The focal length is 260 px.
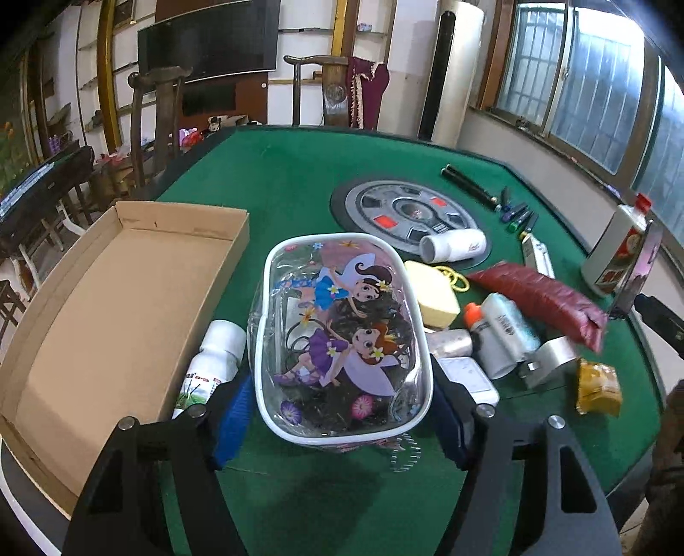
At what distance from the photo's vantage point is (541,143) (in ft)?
3.342

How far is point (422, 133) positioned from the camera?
5.593 feet

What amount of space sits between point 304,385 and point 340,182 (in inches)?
13.95

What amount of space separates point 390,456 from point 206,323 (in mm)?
160

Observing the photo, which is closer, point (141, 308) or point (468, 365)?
point (468, 365)

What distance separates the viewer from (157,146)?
0.584 m

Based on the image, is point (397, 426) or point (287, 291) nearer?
point (397, 426)

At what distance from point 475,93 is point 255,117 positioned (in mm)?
1844

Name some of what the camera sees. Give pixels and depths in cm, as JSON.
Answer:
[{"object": "cartoon pouch", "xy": [340, 338], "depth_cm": 10.4}, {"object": "cardboard box", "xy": [116, 291], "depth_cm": 19.8}, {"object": "white bottle", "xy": [214, 364], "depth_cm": 13.9}, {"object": "worktop", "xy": [291, 180], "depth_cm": 37.9}]

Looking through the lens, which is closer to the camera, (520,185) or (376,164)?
(376,164)

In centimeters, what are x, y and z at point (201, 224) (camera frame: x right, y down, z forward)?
(-14.8, -6.7, 24.5)

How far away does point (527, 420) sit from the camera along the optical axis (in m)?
0.156

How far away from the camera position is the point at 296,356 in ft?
0.324

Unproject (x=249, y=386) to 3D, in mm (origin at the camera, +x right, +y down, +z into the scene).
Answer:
(-36, 38, 92)

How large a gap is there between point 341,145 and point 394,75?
1.938 meters

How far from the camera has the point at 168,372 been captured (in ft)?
0.518

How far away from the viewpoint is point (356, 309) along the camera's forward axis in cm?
11.2

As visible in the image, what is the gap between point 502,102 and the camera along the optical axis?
139.6 centimetres
